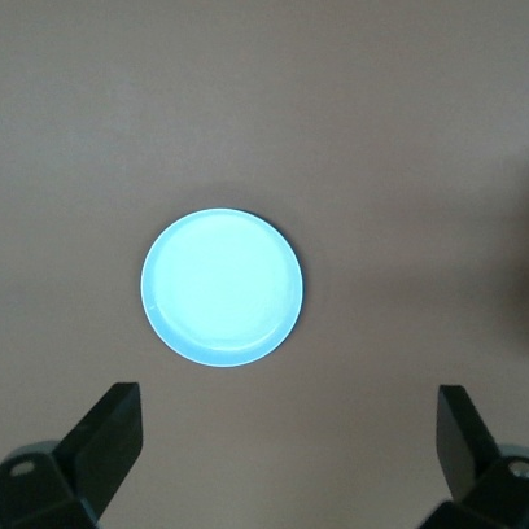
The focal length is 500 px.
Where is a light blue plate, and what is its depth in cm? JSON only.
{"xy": [222, 272], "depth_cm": 59.2}
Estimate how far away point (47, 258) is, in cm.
59.1
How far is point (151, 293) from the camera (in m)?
0.588
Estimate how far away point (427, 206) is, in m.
0.586
